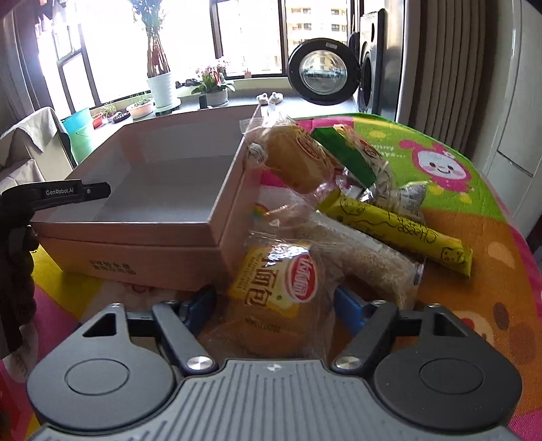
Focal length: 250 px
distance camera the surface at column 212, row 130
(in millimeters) 279 mm.
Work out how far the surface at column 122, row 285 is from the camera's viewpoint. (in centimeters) 17.9 cm.
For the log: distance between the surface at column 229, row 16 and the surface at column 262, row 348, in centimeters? 284.6 cm.
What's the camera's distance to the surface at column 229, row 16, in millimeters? 1850 mm.
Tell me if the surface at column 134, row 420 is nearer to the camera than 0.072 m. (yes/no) Yes.
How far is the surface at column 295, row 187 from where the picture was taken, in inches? 8.5 in.
